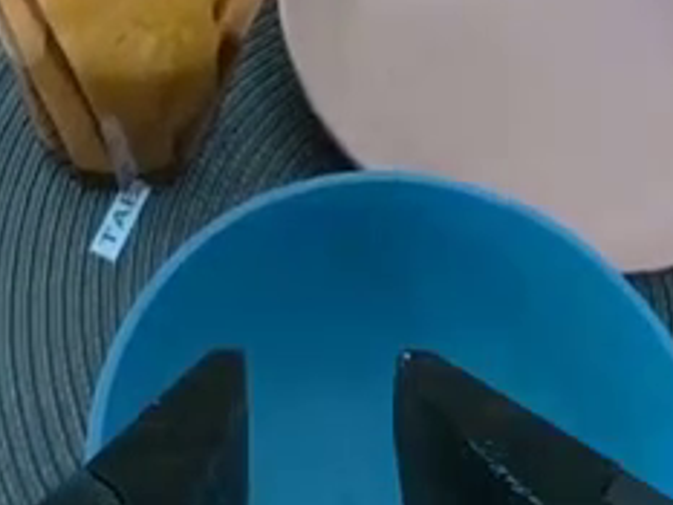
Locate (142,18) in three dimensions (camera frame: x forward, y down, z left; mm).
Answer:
(220, -56, 47)

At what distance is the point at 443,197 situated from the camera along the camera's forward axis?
0.245m

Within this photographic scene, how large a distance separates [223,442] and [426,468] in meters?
0.024

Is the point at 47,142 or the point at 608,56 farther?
the point at 608,56

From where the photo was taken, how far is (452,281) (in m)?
0.266

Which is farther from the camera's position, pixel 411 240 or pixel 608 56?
pixel 608 56

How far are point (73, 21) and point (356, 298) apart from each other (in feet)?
0.357

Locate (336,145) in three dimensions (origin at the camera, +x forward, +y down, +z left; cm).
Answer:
(33.0, -3.8, 0.1)

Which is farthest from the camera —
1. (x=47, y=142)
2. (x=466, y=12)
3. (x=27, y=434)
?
(x=466, y=12)

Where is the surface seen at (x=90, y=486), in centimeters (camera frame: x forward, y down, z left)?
(7.1, 1.8, 1.9)

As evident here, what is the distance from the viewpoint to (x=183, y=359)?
9.27 inches

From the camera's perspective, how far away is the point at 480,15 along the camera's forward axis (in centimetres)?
36.2

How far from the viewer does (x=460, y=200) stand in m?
0.246

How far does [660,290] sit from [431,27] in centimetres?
12.5

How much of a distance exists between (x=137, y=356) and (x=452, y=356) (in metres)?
0.106

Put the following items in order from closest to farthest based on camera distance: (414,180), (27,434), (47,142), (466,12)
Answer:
(414,180)
(27,434)
(47,142)
(466,12)

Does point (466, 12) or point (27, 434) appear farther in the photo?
point (466, 12)

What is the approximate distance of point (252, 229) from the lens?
0.761 feet

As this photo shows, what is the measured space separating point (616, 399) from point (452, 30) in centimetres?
16.2

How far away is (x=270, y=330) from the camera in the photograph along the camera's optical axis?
0.852ft

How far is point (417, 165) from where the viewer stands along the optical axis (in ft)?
1.068

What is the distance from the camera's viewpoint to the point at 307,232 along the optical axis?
244 millimetres
